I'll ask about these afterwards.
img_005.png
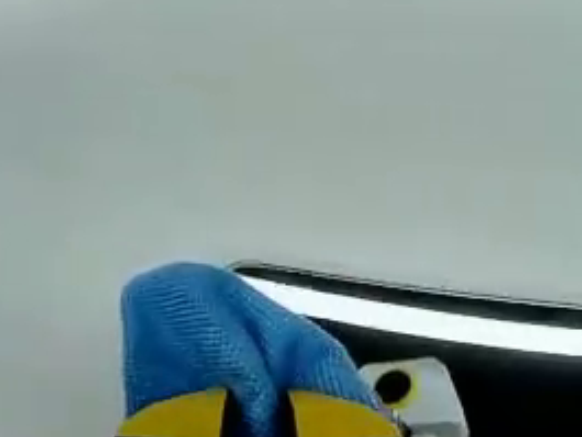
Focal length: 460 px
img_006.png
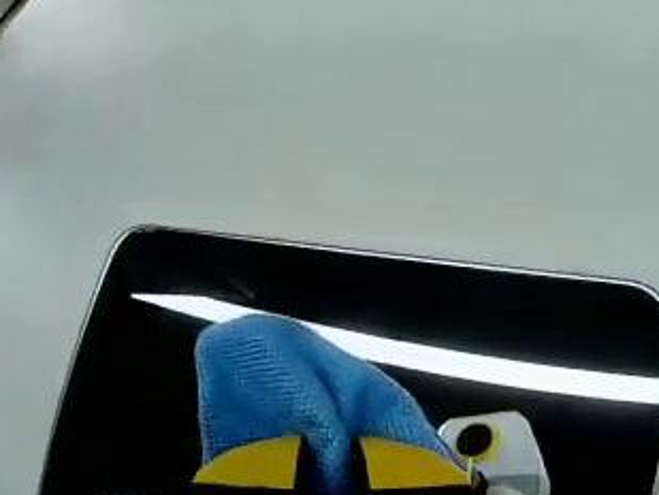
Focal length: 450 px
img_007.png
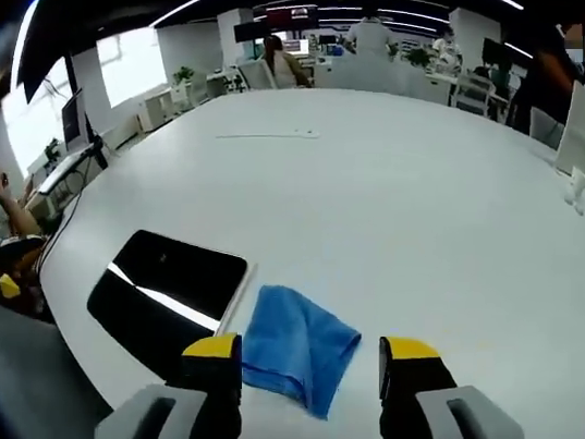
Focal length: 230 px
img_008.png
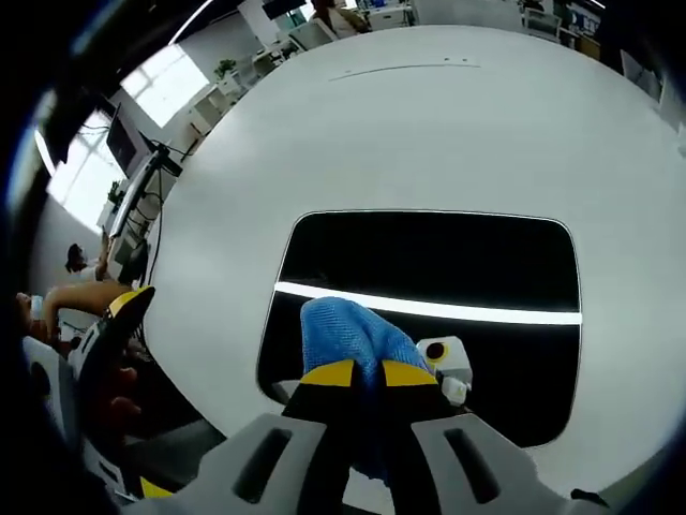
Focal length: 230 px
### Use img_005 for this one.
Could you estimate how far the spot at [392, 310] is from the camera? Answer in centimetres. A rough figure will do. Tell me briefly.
It's roughly 14 cm from the lens.

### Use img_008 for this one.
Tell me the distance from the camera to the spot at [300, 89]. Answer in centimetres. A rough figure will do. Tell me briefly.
38 cm from the camera.

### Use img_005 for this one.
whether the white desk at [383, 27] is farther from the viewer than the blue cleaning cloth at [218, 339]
Yes.

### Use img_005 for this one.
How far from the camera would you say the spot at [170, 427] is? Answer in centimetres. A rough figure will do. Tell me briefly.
I'd say 9 cm.

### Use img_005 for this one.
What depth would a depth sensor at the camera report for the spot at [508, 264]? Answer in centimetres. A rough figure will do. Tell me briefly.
It's about 14 cm away.

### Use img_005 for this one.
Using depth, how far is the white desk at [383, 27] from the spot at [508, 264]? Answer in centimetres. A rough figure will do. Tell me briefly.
Best guess: 11 cm.

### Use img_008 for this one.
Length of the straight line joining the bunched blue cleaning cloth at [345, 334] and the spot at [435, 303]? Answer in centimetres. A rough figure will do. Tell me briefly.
I get 6 cm.

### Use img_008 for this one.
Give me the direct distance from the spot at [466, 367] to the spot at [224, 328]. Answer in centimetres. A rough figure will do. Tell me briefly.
Straight line: 21 cm.

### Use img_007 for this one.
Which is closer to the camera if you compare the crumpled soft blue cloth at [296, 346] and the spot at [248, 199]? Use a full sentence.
The nearer one is the crumpled soft blue cloth at [296, 346].

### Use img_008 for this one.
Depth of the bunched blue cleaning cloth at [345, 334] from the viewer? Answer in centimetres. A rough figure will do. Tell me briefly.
It's roughly 11 cm from the lens.

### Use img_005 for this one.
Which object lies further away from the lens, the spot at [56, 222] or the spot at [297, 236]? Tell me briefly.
The spot at [56, 222], I'd say.

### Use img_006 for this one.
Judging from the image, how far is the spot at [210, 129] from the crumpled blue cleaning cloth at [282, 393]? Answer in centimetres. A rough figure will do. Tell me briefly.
15 cm or so.

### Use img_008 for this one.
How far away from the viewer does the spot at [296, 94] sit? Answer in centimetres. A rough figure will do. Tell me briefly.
Looks like 37 cm.

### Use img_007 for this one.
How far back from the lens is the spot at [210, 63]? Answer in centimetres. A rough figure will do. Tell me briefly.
I'd say 386 cm.

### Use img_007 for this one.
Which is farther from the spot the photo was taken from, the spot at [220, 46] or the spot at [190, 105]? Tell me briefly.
The spot at [220, 46] lies farther out.

